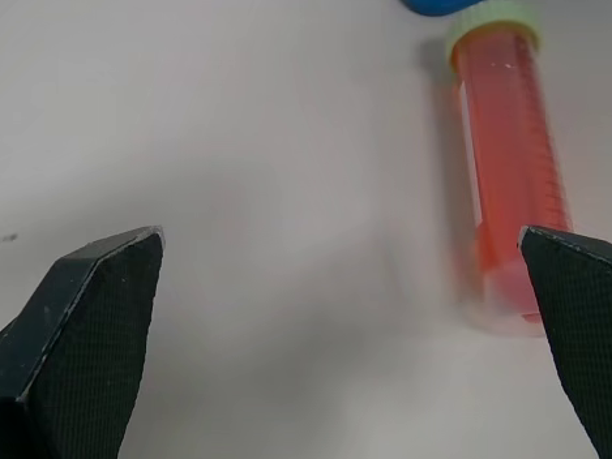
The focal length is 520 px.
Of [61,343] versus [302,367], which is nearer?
[61,343]

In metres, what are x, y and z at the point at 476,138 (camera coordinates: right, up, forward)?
(0.055, 0.030, 0.168)

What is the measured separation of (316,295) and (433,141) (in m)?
0.07

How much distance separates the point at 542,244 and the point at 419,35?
152 mm

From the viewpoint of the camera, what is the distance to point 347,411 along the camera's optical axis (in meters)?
0.15

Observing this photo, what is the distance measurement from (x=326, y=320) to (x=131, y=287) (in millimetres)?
89

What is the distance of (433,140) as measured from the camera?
0.19m

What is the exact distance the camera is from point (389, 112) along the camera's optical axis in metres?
0.20

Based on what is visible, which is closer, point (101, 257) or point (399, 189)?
point (101, 257)

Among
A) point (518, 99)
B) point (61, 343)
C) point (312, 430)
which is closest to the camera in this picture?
point (61, 343)

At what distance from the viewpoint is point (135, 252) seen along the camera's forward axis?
0.280 ft

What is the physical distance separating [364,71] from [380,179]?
2.15 inches

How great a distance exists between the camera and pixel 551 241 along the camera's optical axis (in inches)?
3.57

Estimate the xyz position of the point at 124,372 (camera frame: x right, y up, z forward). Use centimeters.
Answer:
(-2.8, -2.2, 7.9)

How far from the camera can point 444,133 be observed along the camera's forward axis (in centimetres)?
19.3

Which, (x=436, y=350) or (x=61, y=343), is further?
(x=436, y=350)

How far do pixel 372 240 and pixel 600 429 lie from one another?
0.10 metres

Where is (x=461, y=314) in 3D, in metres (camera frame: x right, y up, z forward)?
(0.047, -0.026, 0.159)

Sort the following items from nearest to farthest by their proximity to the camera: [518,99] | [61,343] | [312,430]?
[61,343] < [312,430] < [518,99]

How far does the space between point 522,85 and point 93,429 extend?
163mm

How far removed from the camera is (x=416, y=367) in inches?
6.02

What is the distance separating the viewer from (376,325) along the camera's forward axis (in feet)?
0.53

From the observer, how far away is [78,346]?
65 millimetres
